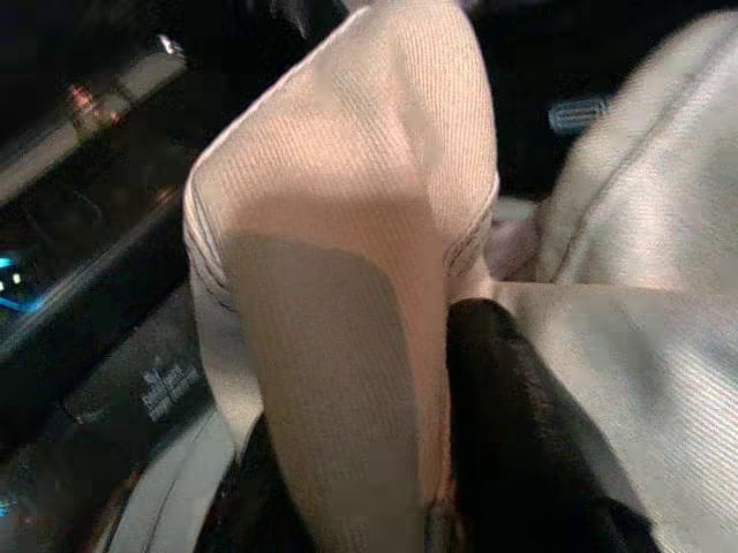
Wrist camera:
Which of point (328, 267) or point (590, 213) is the shorter distance from the camera?
Point (328, 267)
what is distance between point (474, 133) and point (590, 213)
(in mm)
37mm
Point (474, 133) further away than point (712, 464)?
Yes
